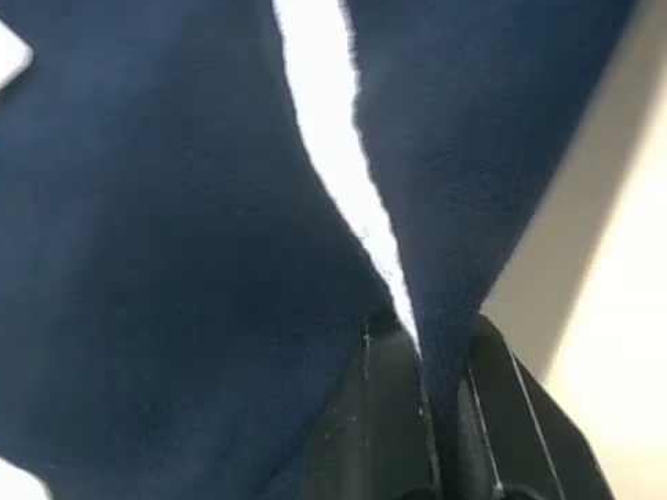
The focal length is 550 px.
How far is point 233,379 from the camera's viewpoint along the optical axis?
4.13 inches

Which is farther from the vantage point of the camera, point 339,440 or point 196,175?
point 196,175

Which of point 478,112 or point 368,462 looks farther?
point 478,112

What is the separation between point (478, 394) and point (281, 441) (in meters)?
0.045

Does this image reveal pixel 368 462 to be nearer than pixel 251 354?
Yes

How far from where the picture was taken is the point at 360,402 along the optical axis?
66 mm

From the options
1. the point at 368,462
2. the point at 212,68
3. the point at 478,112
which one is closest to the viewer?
the point at 368,462

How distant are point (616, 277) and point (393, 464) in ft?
0.234

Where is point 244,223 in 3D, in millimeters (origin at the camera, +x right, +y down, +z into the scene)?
(-18, -5, 111)

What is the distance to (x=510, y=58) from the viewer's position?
0.098 m

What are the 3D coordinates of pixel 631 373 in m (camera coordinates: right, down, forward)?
(0.060, 0.025, 0.104)

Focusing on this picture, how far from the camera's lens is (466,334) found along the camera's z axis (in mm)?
75

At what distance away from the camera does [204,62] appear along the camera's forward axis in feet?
0.403

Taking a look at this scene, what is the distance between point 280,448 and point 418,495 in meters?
0.047

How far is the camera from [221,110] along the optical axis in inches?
4.67

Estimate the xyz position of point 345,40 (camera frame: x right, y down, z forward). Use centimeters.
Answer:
(0.2, -4.1, 11.0)

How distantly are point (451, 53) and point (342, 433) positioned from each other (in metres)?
0.070

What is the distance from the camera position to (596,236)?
0.342 ft

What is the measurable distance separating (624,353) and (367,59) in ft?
0.253

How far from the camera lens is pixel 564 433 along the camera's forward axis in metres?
0.062

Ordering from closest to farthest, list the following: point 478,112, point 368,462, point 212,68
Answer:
point 368,462 → point 478,112 → point 212,68

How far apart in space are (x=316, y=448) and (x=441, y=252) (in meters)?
0.038

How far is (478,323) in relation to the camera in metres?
0.076
